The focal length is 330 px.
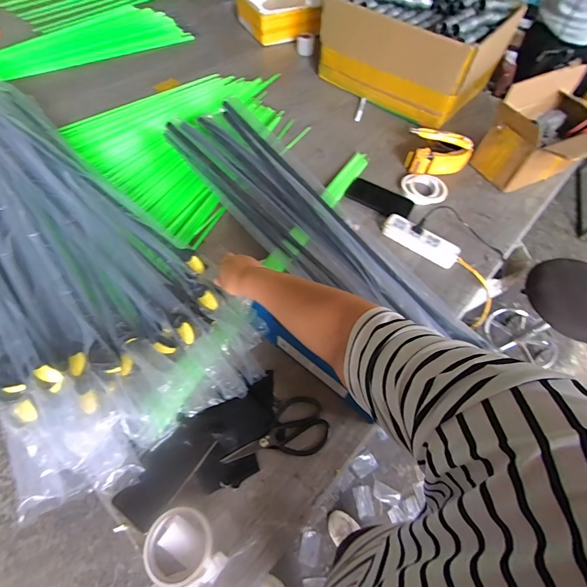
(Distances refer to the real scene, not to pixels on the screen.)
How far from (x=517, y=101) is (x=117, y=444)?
1020 millimetres

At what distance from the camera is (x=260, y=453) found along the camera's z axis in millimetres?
524

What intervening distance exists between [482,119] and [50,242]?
1.075m

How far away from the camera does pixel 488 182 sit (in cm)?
83.6

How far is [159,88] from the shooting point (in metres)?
1.042

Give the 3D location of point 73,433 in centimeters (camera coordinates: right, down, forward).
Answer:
(-31.5, 20.1, 47.7)

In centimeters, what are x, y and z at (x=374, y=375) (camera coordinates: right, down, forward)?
(7.4, 7.6, 30.7)

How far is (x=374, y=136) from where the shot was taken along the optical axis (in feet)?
3.103

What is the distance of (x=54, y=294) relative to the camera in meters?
0.574

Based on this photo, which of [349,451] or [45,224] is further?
[45,224]

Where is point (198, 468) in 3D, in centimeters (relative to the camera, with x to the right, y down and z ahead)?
(-14.5, 26.6, 50.7)

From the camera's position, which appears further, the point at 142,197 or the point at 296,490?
the point at 142,197

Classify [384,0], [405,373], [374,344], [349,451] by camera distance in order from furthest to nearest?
[384,0] > [349,451] > [374,344] > [405,373]

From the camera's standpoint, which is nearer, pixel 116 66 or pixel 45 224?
pixel 45 224

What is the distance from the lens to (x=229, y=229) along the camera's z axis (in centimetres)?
74.9

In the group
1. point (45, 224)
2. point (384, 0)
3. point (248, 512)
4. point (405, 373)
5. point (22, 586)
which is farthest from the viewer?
point (22, 586)

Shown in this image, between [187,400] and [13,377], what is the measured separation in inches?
9.49

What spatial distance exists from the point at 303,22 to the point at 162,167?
734 millimetres

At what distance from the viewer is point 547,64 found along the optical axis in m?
1.096

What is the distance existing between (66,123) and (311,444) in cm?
102.3

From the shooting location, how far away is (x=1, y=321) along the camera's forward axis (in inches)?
20.66

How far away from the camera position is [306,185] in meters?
0.779

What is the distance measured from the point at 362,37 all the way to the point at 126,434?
44.09 inches
